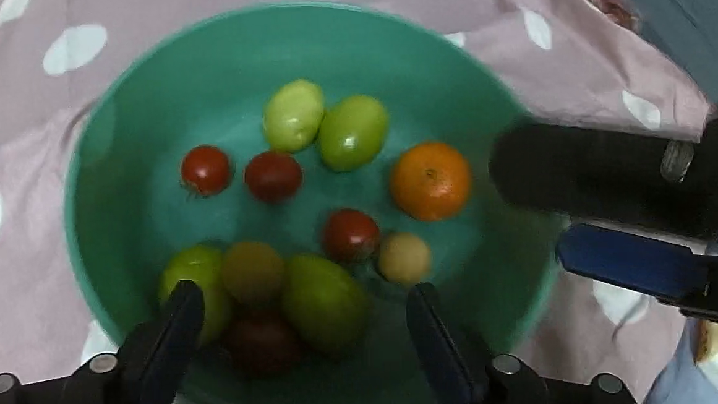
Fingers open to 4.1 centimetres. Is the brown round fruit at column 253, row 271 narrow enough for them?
yes
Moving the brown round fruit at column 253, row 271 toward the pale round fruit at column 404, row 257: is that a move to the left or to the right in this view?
right
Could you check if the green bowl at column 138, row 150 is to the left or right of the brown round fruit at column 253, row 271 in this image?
left
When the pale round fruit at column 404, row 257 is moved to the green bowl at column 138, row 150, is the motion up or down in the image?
up
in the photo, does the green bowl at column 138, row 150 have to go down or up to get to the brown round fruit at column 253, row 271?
down
